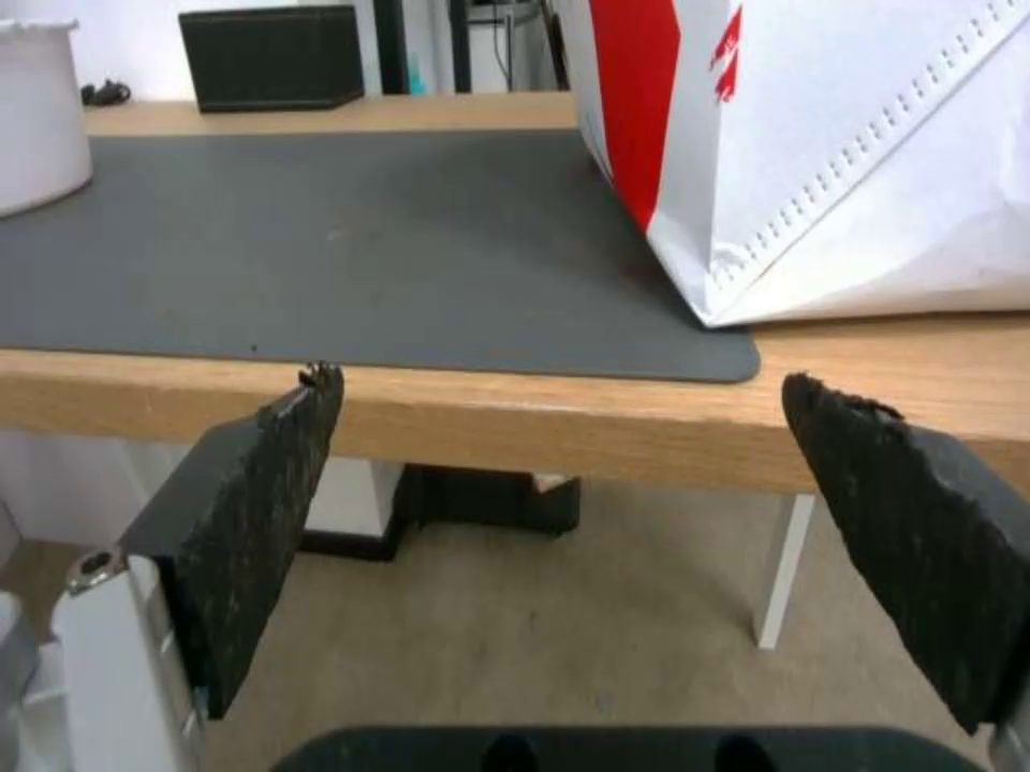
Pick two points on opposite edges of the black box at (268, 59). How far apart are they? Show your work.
Actual size ≈ 23.2 cm
Edge pixels: (189, 64), (359, 54)
Apparent size = √((359 - 189)² + (64 - 54)²) = 170 px
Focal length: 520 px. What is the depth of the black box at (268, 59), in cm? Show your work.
Depth = focal length · actual size / apparent size = 520 · 23.2 / 170 = 71.0 cm
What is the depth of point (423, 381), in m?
0.209
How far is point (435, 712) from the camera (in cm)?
96.9
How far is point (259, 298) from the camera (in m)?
0.273
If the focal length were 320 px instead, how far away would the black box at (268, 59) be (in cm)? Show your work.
Depth = focal length · actual size / apparent size = 320 · 23.2 / 170 = 43.7 cm
